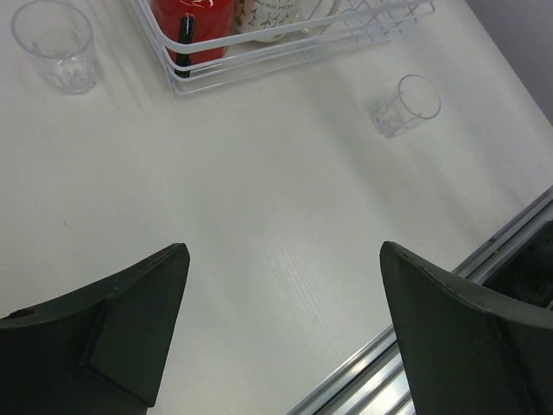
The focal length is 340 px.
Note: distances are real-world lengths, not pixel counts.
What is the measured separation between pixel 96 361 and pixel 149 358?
32 millimetres

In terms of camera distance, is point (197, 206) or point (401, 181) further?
point (401, 181)

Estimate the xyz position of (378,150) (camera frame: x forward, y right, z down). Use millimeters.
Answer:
(465, 134, -80)

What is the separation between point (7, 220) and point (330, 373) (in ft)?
1.17

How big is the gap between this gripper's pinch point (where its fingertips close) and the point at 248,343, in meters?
0.23

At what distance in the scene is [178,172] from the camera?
373mm

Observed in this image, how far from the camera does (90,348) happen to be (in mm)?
76

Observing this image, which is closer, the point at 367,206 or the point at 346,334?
the point at 346,334

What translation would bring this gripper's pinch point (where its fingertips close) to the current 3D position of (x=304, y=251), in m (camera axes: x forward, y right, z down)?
(0.244, 0.026, 0.031)

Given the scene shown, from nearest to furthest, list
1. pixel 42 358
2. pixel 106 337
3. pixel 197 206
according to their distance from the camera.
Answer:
pixel 42 358 → pixel 106 337 → pixel 197 206

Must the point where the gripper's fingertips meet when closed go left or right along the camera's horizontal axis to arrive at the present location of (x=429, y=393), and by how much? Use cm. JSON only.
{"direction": "right", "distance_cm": 4.3}

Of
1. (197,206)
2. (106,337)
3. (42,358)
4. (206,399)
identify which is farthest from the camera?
(197,206)

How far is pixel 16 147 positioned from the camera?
0.33 meters

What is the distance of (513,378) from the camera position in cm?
6.2

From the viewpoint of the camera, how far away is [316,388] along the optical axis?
355mm

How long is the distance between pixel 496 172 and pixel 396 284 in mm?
502

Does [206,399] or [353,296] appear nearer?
[206,399]

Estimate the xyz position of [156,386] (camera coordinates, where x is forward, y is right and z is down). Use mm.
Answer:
(115, -43, 61)

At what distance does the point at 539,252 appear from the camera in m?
0.47

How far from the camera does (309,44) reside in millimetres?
480

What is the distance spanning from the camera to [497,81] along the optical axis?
0.59 meters

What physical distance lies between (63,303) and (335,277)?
34.0cm

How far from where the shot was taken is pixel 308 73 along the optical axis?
1.523 feet

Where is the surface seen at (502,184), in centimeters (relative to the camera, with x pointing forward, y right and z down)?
(52.2, 34.6, -3.7)

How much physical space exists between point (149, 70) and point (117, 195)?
158 mm

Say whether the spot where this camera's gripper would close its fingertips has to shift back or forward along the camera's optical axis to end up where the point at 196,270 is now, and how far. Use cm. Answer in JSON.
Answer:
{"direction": "forward", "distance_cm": 20.2}
